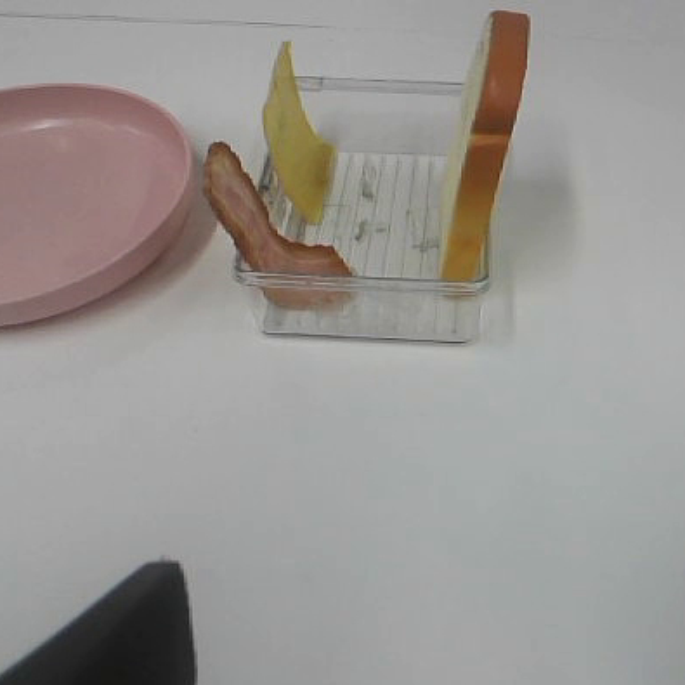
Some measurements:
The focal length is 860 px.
gripper tip distance to the bacon at [231, 191]:
35cm
TCP correction for the white bread slice at [496, 73]:
right by 4cm and up by 6cm
distance from camera to the white bread slice at [496, 73]:
41cm
